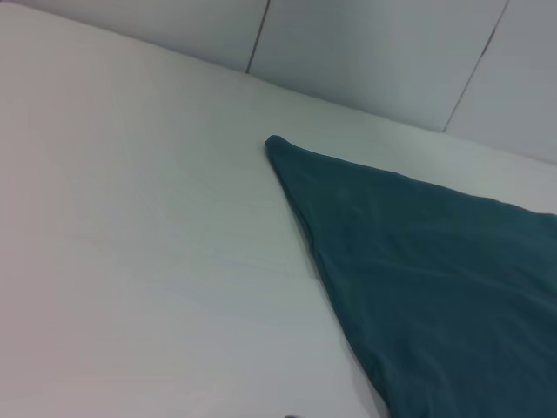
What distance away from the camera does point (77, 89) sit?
580mm

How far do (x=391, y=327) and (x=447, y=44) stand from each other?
0.731 meters

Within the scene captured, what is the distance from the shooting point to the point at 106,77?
64.6cm

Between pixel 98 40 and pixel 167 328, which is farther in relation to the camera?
pixel 98 40

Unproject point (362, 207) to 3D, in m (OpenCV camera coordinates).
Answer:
(0.091, -0.005, 0.540)

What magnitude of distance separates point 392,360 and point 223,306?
0.360ft

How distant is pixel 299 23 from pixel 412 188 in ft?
1.296

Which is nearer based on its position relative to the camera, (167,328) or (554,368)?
(167,328)

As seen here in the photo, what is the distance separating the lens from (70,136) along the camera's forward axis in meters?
0.474

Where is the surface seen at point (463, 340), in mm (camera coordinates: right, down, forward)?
(133, 90, 374)

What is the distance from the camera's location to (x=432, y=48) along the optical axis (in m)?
0.942

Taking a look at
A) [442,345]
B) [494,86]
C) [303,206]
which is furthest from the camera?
[494,86]

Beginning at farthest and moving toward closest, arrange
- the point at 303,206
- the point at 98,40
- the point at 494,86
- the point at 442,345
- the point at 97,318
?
the point at 494,86 → the point at 98,40 → the point at 303,206 → the point at 442,345 → the point at 97,318

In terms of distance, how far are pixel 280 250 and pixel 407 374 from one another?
0.465ft

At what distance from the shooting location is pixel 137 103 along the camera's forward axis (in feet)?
1.989

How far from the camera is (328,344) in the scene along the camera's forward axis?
0.333 m

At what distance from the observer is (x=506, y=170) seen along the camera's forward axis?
920mm

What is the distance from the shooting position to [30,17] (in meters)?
0.743

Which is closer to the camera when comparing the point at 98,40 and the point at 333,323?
the point at 333,323

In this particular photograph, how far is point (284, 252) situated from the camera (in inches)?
16.49

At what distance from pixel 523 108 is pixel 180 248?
2.923 ft

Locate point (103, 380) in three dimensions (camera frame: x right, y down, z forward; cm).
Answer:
(-8.1, 8.0, 25.5)

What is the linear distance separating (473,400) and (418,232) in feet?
0.781
